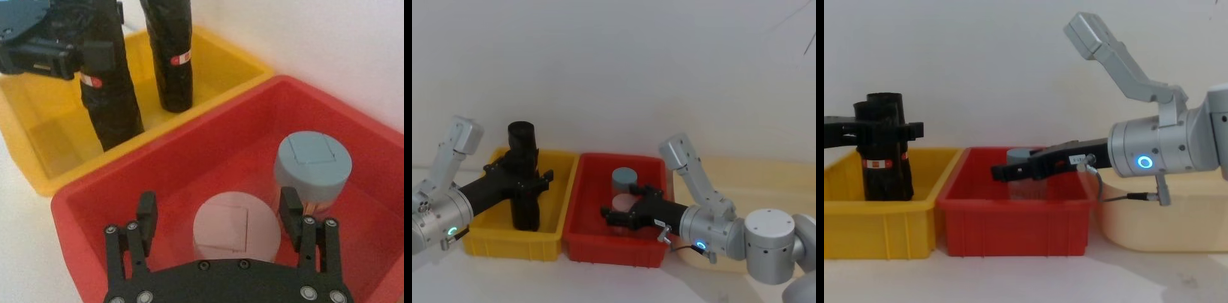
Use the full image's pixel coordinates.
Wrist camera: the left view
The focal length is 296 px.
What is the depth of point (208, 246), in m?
0.15
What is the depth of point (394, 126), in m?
0.25
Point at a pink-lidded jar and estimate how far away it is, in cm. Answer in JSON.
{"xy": [235, 228], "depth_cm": 15.9}
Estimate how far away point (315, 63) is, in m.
0.28
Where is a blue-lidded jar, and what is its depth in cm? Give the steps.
Location: (313, 164)
Opposite edges: (278, 150), (345, 183)
Size in the image = sqrt((345 - 278)^2 + (183 - 150)^2) = 75 px
Real size: about 4.6 cm
Depth = focal length * real size / size in the image = 296 * 4.6 / 75 = 18.2 cm
